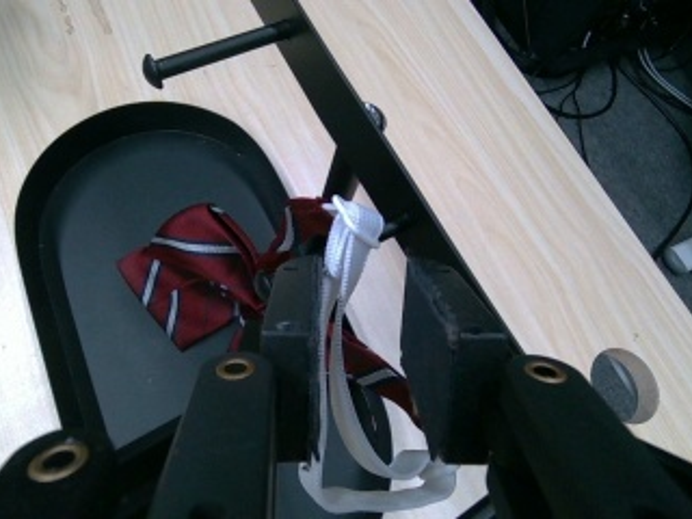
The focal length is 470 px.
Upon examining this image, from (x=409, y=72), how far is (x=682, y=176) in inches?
53.57

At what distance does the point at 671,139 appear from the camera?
4.763 ft

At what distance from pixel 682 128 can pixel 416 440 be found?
1622 millimetres

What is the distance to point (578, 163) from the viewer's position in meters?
0.395

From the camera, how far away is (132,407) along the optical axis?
0.253 m

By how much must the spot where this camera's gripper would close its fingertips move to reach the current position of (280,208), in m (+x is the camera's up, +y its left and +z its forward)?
(0.039, 0.044, 0.190)

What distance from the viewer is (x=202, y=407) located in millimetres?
60

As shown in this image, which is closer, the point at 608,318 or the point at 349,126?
the point at 349,126

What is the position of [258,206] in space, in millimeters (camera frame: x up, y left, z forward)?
(35, 59, 311)

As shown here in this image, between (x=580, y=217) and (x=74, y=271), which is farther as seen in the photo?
(x=580, y=217)

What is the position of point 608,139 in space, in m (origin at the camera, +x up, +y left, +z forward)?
(0.347, -0.756, 1.402)

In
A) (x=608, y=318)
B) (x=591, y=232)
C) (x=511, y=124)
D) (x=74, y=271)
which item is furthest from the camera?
(x=511, y=124)

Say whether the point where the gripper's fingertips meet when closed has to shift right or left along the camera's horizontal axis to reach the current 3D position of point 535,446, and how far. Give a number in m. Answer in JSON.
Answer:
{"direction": "right", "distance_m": 0.021}

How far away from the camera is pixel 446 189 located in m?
0.357

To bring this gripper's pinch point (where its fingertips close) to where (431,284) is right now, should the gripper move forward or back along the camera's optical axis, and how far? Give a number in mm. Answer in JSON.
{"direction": "back", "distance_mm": 26}

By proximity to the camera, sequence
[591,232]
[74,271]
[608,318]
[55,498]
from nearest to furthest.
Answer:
[55,498], [74,271], [608,318], [591,232]

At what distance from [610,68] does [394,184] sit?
1715 mm

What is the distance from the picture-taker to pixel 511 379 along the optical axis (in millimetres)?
67

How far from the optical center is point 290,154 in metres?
0.337

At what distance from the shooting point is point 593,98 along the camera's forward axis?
4.758 ft

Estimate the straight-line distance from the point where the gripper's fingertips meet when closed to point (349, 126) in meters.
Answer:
0.044

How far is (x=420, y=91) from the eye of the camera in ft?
1.270

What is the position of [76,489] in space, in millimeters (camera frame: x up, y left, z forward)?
(-25, 30, 49)

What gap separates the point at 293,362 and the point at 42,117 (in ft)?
1.081

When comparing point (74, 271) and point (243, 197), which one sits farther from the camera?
point (243, 197)

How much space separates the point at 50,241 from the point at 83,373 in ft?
0.279

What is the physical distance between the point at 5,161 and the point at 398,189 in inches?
11.65
